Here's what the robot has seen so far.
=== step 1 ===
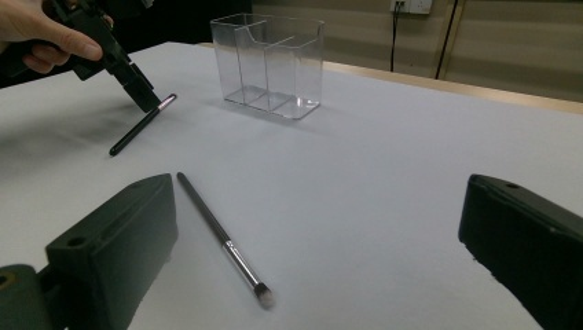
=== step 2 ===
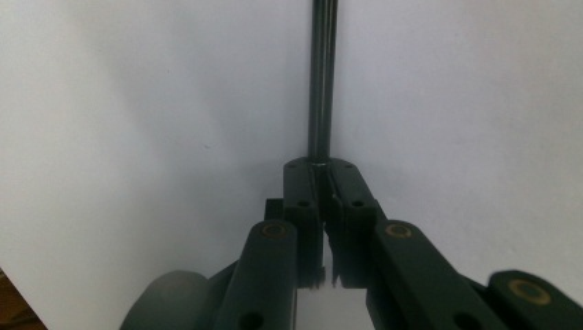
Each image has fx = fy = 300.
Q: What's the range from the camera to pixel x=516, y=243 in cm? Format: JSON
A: {"estimate_cm": 11.4}
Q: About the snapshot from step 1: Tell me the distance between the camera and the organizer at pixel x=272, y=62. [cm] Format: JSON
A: {"estimate_cm": 32.8}
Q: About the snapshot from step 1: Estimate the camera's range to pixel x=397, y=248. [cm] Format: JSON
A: {"estimate_cm": 20.2}
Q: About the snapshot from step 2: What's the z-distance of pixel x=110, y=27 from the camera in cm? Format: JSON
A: {"estimate_cm": 9.7}
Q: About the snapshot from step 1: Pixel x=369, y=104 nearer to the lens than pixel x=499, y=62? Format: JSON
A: {"estimate": true}
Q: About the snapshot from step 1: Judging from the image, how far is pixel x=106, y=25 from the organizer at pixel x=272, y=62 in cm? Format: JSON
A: {"estimate_cm": 17.1}
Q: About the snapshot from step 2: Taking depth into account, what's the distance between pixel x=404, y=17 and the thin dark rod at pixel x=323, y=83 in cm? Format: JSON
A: {"estimate_cm": 3.3}
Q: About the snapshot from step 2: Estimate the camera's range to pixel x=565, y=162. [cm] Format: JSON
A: {"estimate_cm": 10.4}
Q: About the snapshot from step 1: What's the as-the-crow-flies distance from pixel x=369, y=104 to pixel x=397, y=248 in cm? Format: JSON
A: {"estimate_cm": 22.5}
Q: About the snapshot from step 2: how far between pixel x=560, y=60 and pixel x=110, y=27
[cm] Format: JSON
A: {"estimate_cm": 14.5}
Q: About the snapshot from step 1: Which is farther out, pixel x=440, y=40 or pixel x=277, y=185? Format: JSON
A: {"estimate": "pixel x=440, y=40"}
